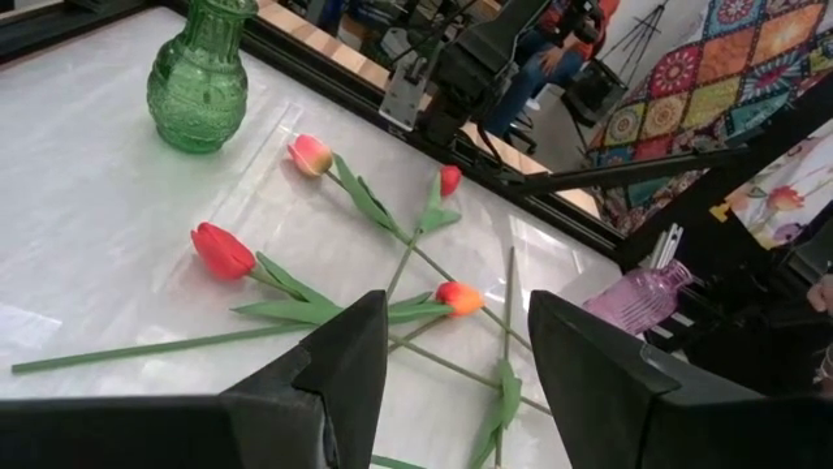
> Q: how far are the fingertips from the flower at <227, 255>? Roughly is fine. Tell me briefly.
From the end effector fingertips to the flower at <227, 255> it is 23 cm.
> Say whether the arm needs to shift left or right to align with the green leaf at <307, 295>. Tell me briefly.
Horizontally, the green leaf at <307, 295> is offset from the gripper to the left.
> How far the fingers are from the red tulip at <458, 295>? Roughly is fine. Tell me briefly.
Measured from the fingertips, the red tulip at <458, 295> is 28 cm away.
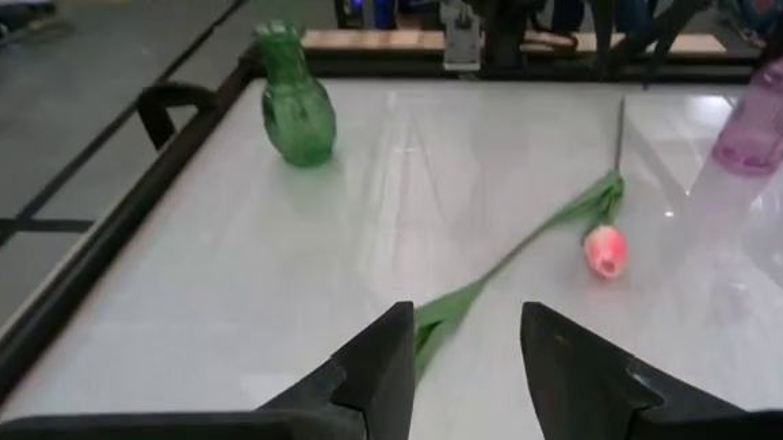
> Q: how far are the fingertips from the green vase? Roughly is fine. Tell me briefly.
From the end effector fingertips to the green vase it is 39 cm.
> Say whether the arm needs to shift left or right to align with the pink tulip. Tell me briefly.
Horizontally, the pink tulip is offset from the gripper to the right.
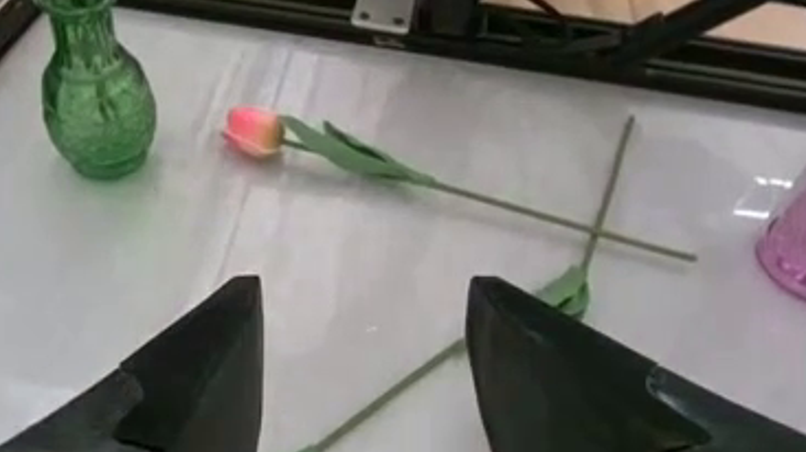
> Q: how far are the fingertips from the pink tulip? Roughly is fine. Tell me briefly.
From the end effector fingertips to the pink tulip it is 40 cm.
